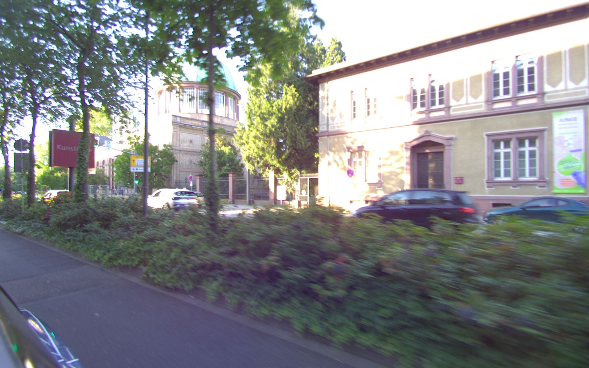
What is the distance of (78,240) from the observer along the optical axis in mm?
7139

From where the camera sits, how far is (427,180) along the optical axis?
65.9 ft

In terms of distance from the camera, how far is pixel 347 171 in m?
20.0

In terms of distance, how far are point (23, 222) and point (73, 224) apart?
5.12 metres

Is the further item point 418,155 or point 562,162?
point 418,155

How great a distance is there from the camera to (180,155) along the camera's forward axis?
3899 centimetres

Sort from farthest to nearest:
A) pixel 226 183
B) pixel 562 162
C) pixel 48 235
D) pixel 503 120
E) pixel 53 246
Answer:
pixel 226 183
pixel 503 120
pixel 562 162
pixel 48 235
pixel 53 246

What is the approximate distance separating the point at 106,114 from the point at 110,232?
9.87 metres

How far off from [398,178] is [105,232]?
17597 mm

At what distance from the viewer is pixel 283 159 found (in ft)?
78.5

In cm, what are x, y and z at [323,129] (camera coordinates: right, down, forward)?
(265, -402, 2388)

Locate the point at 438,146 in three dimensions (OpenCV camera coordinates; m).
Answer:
(9.46, -2.26, 19.52)

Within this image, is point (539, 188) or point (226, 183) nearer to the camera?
point (539, 188)

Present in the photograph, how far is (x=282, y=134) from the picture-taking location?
2239cm

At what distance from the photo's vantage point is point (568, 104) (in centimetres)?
1533

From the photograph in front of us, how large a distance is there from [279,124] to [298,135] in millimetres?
1800

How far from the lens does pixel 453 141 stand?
726 inches

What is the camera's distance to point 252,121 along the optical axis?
22.9 m

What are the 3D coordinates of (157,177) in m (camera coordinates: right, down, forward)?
(-16.77, -0.71, 38.84)

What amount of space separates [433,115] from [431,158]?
2692mm

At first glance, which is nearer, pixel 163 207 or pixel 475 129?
pixel 163 207

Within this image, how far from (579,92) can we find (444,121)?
240 inches

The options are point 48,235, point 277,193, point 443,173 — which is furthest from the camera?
point 277,193
